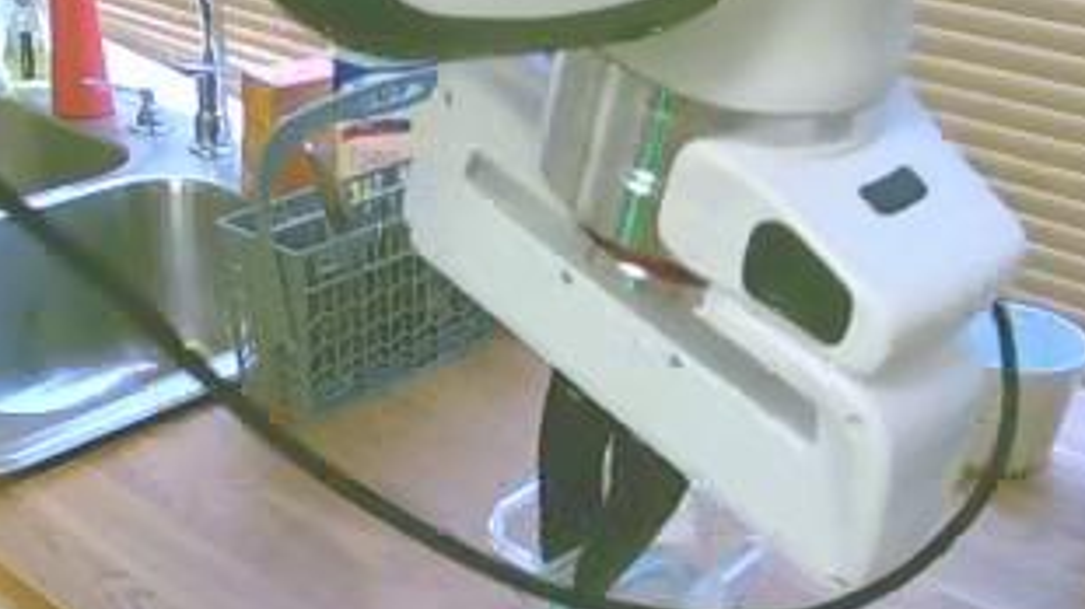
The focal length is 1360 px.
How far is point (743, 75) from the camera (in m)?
0.311
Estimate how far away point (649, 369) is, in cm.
39.5
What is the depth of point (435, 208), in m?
0.445
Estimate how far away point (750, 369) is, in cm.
36.8
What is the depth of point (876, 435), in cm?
33.1
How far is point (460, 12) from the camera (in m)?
0.266
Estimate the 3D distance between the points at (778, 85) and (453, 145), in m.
0.138
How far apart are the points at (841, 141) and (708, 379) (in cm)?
7.8
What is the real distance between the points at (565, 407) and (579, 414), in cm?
0.6
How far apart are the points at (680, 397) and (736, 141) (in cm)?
9.0
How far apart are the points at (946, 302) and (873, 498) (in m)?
0.054
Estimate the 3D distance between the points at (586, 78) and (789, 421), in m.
0.105
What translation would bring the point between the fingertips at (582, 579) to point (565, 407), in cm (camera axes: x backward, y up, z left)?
4.8, 6.1, 0.9
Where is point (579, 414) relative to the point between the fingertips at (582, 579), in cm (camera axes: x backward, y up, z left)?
5.2, 5.9, 0.5
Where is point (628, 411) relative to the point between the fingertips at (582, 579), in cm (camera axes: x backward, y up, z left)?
8.2, 6.0, -0.8
